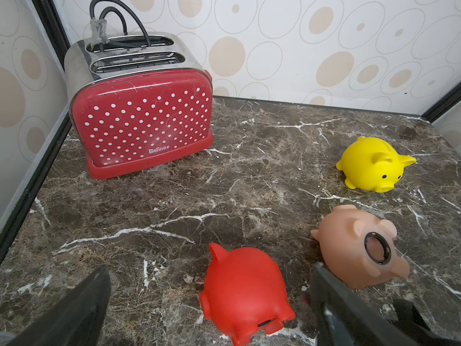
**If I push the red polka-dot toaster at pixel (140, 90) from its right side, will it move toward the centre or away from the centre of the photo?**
away from the centre

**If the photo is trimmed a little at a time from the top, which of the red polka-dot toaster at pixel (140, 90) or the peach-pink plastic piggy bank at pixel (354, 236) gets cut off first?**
the red polka-dot toaster

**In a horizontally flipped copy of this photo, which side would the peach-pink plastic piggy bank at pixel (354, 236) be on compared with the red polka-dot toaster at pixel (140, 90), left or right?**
left

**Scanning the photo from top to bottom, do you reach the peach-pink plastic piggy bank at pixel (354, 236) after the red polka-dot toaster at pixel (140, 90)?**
yes

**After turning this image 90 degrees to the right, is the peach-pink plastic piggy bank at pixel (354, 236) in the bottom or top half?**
bottom

